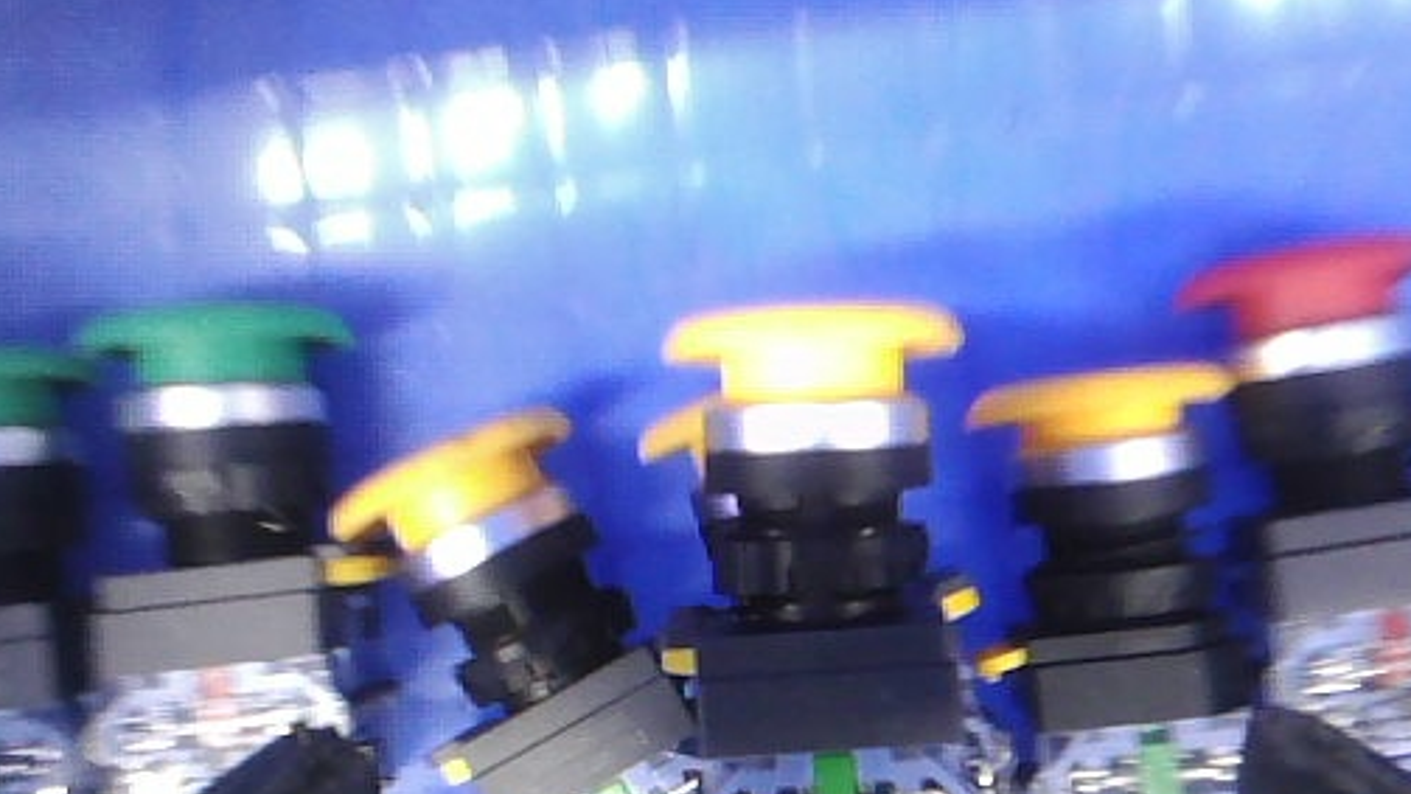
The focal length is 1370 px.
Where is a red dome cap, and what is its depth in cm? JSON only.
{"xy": [1342, 279], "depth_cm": 19.3}
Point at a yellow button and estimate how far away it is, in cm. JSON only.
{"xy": [1061, 413], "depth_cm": 19.8}
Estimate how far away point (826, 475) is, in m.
0.17
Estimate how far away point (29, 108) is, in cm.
23.5
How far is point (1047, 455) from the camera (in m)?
0.20
